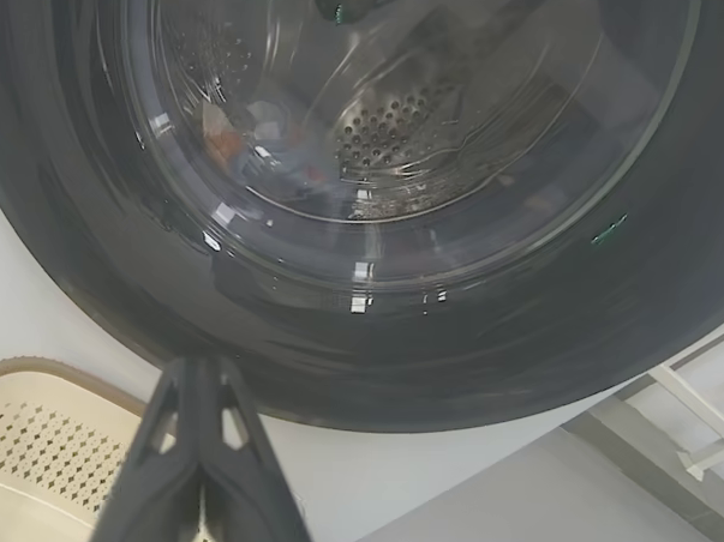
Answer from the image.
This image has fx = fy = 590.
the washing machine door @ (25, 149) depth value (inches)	11.9
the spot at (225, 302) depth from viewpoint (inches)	14.6
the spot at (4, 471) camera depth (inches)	17.3
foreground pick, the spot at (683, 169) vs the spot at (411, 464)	spot at (683, 169)
